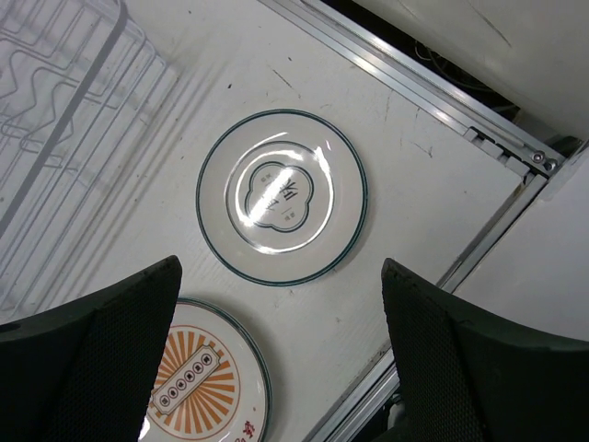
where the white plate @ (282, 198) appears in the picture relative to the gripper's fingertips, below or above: above
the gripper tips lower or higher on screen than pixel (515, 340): higher
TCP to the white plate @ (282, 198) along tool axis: 18.3 cm
